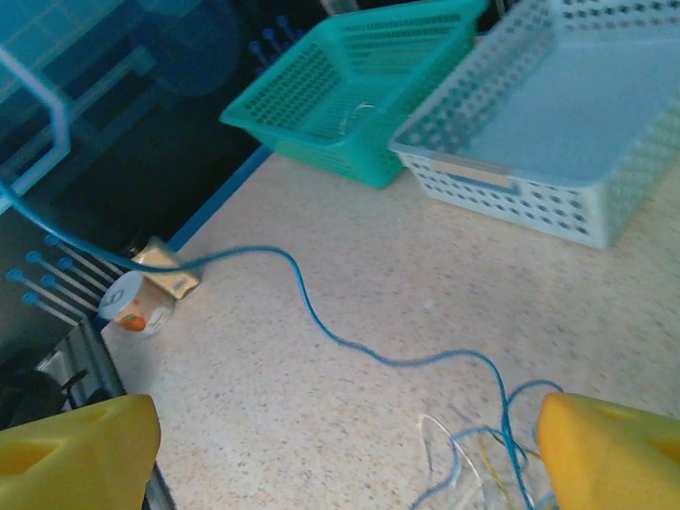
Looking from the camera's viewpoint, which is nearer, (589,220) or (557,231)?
(589,220)

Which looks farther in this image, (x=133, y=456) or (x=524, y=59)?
(x=524, y=59)

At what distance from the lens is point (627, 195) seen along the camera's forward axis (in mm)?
305

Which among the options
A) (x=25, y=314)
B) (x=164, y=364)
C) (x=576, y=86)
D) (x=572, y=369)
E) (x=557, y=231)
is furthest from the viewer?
(x=25, y=314)

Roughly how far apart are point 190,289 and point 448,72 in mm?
434

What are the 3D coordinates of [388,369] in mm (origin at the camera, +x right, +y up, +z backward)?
(41, -97, -358)

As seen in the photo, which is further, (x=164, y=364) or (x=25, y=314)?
(x=25, y=314)

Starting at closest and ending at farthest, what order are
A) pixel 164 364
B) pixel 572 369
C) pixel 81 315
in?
pixel 572 369 → pixel 164 364 → pixel 81 315

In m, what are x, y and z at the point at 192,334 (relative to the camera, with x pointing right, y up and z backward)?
(-0.185, -0.099, -0.529)

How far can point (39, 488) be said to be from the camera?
0.060 m

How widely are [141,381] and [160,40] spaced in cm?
51.1

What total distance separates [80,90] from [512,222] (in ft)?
2.034

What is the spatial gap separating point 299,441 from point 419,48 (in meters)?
0.523

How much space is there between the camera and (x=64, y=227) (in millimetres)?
654

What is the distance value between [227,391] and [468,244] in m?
0.283

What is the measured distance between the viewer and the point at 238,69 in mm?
742

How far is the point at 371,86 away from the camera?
693mm

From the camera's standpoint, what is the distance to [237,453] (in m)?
0.382

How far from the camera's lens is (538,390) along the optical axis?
0.948ft

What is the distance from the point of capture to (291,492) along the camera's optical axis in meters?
0.332

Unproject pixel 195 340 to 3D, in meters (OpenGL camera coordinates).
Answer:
(-0.177, -0.105, -0.517)

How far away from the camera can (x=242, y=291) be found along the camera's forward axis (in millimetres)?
532

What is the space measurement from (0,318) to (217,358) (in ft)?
1.351
